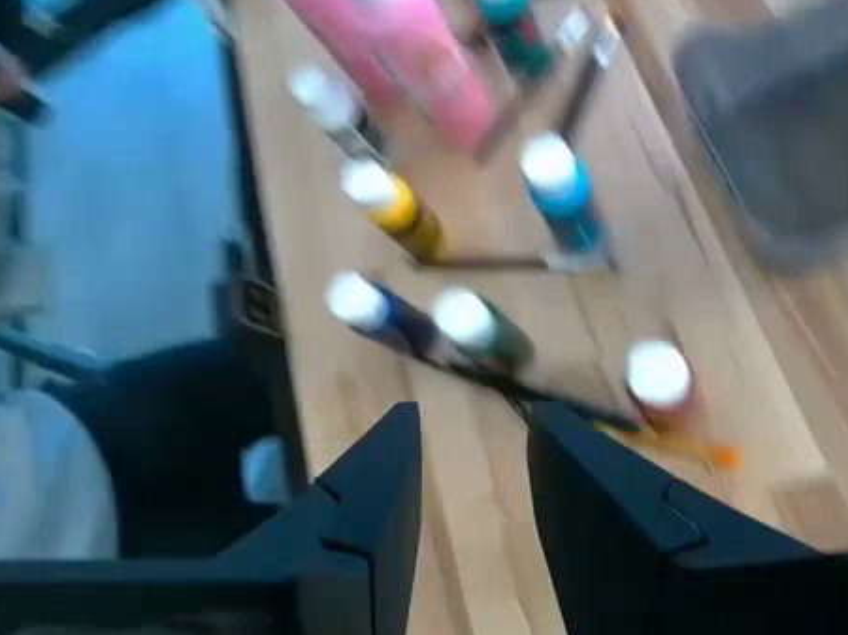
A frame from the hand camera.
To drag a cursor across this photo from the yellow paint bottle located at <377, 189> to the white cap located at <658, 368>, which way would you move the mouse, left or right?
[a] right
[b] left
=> a
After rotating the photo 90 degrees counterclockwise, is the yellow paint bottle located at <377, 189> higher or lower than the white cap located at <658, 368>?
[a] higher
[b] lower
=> b
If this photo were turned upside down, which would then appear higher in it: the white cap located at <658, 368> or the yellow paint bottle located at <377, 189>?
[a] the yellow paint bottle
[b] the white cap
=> b
